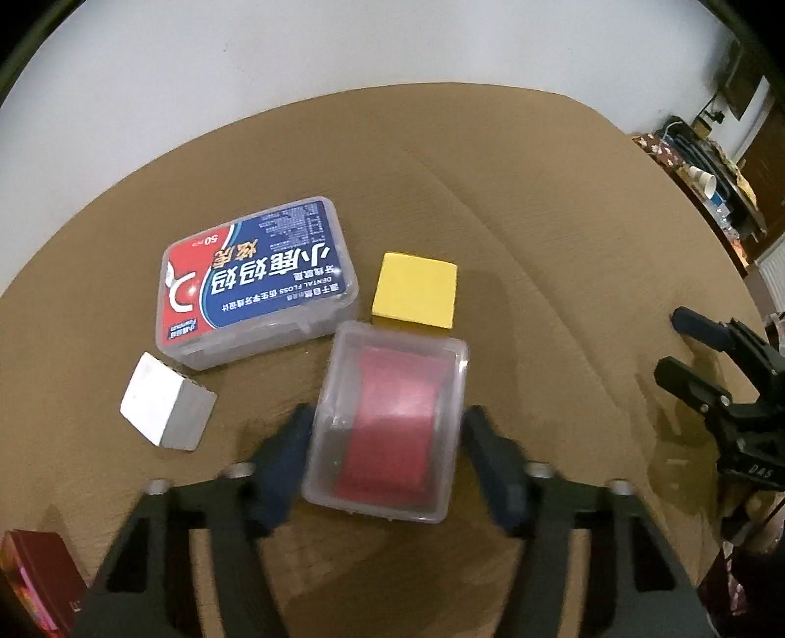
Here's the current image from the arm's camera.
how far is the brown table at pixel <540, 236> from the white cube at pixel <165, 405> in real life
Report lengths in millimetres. 205 mm
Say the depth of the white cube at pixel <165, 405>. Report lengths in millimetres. 82 mm
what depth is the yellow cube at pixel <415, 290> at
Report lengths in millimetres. 100 mm
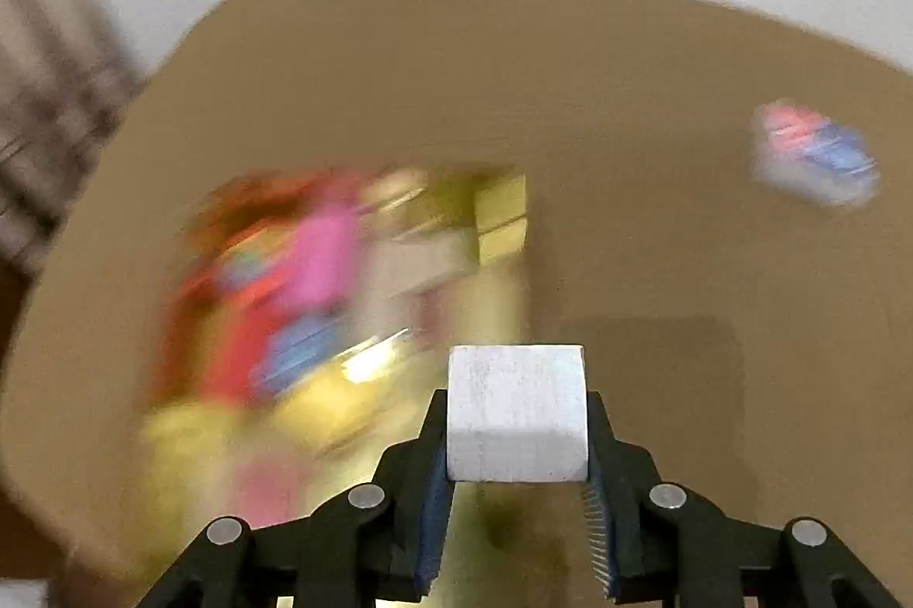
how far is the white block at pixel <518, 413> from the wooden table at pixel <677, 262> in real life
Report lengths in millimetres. 187 mm
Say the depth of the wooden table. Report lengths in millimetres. 261 mm
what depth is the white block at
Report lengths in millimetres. 102 mm
